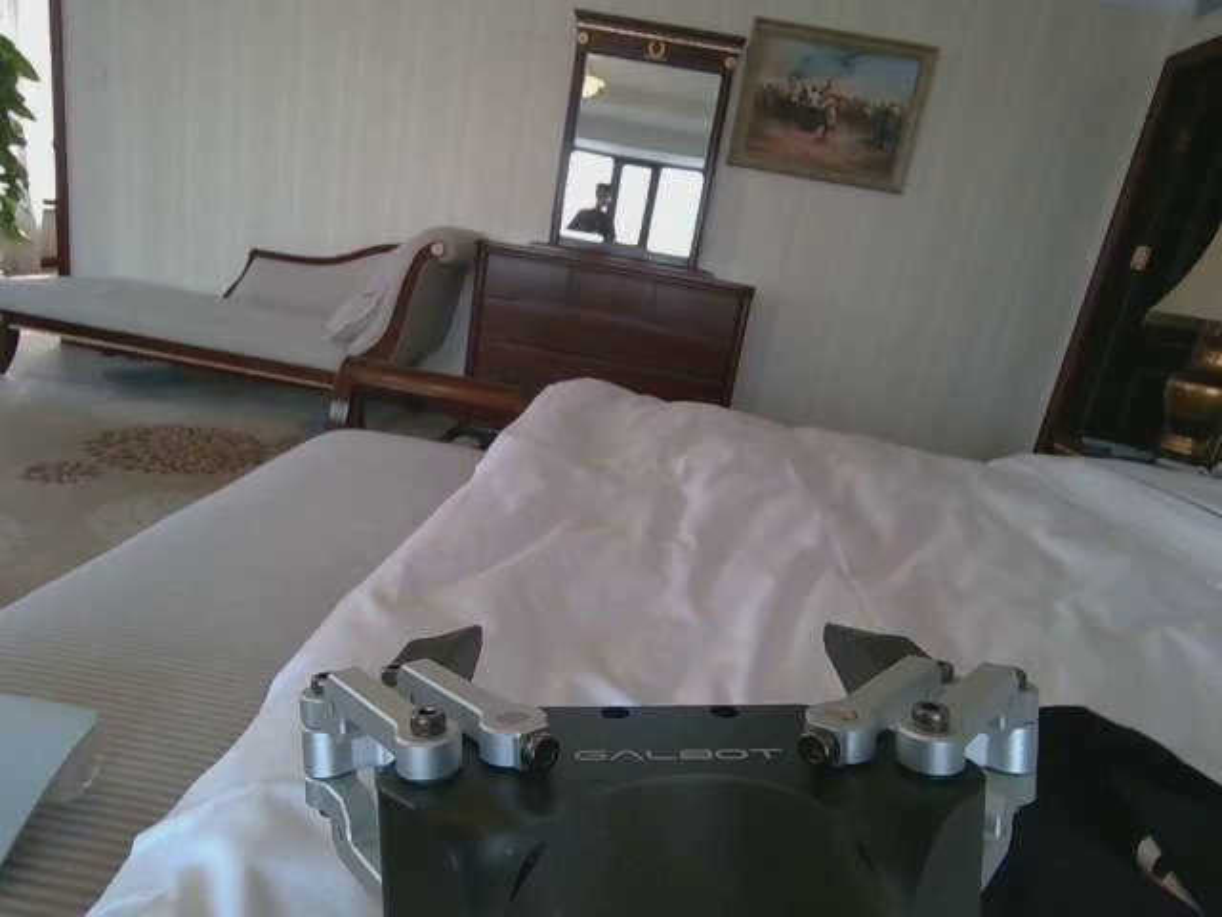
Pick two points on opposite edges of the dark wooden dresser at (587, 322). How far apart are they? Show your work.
Real size: about 112.3 cm
Opposite edges: (472, 309), (741, 341)
Size in pixels = sqrt((741 - 472)^2 + (341 - 309)^2) = 271 px
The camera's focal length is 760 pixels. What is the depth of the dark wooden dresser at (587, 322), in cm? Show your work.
Distance = focal length * real size / size in pixels = 760 * 112.3 / 271 = 314.9 cm
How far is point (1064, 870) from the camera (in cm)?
46.7
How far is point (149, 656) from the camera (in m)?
0.80
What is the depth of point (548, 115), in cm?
333.8
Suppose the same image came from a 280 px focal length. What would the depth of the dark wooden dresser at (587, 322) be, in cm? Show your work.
Distance = focal length * real size / size in pixels = 280 * 112.3 / 271 = 116.0 cm
